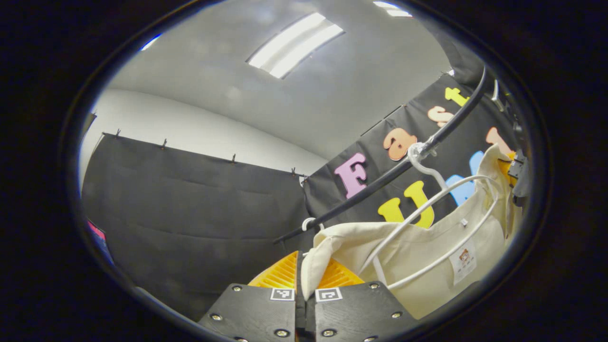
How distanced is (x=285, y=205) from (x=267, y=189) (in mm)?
214

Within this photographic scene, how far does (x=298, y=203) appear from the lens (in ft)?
4.28

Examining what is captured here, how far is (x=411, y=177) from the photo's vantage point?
2.427 ft

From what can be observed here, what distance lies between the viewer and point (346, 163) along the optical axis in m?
1.25

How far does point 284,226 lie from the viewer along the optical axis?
40.29 inches

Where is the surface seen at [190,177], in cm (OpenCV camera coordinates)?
(-75.0, 4.4, 80.4)

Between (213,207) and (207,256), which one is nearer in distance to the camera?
(207,256)

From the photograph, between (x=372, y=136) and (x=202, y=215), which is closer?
(x=202, y=215)

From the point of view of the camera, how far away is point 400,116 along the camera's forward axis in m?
0.96

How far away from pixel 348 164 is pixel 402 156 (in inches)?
18.46

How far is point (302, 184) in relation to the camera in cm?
157.2

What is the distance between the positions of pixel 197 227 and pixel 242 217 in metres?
0.31

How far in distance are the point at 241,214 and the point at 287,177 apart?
704mm

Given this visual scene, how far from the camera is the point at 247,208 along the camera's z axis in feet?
3.13

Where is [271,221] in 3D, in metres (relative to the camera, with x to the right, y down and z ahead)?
(-0.225, 0.396, 0.990)

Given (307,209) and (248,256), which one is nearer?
(248,256)

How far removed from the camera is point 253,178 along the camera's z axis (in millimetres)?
1216
